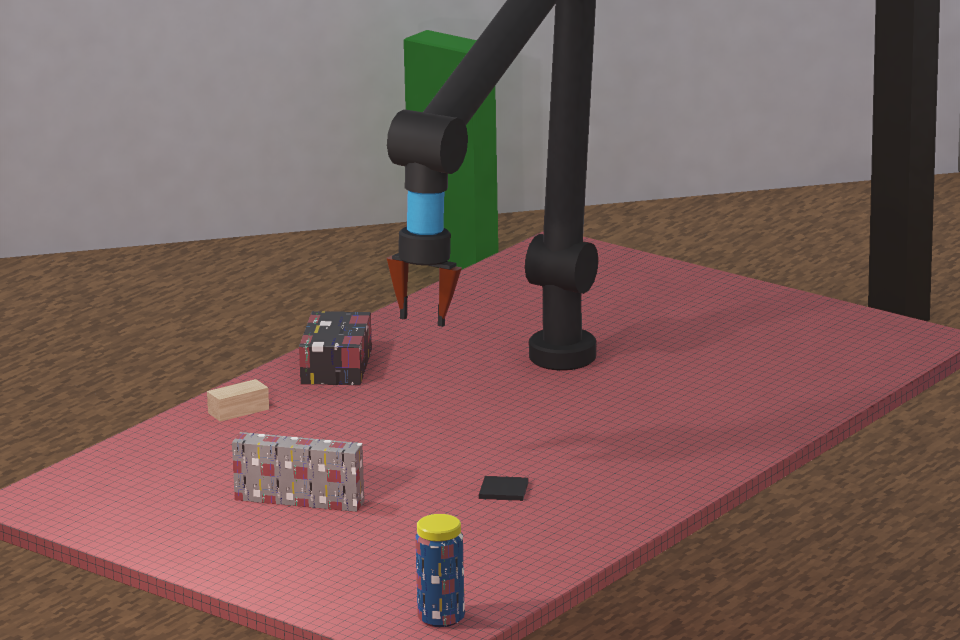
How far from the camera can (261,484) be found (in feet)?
16.43

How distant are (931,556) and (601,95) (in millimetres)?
2001

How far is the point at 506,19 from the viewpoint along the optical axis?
5.14 metres

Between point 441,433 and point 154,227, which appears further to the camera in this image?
point 154,227

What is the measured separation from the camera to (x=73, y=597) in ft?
20.10

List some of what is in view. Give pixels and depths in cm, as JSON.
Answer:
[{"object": "box", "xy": [335, 348], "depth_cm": 540.5}]

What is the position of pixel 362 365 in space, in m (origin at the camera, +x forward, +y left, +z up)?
(5.444, 0.187, -0.072)

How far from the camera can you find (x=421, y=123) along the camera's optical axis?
497.0 cm

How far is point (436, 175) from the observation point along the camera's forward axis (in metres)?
4.99

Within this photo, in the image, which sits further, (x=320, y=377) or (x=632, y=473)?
(x=320, y=377)

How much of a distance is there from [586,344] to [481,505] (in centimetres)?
55.6

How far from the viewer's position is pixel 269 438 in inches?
197.04

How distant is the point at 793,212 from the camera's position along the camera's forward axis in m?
7.92

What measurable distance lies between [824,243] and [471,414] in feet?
8.39

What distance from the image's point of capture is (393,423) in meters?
5.28

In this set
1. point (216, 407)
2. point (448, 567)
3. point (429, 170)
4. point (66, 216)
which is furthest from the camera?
point (66, 216)

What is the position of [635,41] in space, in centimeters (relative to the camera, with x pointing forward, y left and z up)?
(786.2, -35.7, 63.9)

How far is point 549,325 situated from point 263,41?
2376 millimetres
